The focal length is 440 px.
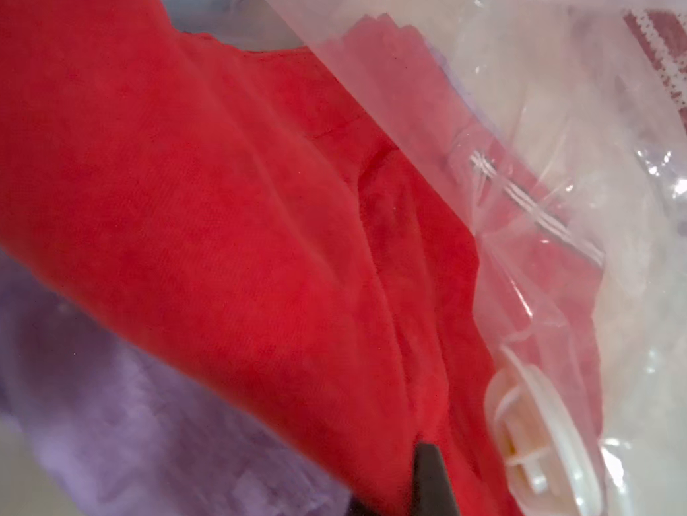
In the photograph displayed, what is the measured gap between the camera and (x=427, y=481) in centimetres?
8.3

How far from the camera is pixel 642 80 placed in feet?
1.45

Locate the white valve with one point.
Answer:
(546, 457)

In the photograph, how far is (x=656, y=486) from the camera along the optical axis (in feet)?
1.07

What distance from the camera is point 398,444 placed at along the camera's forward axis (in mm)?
95
